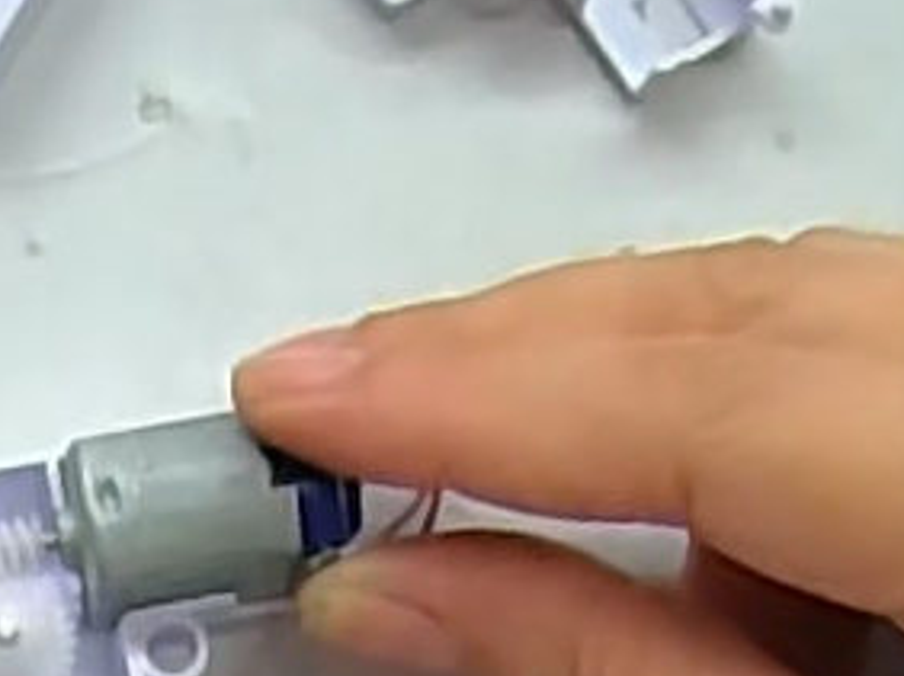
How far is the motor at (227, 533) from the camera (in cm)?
20.2
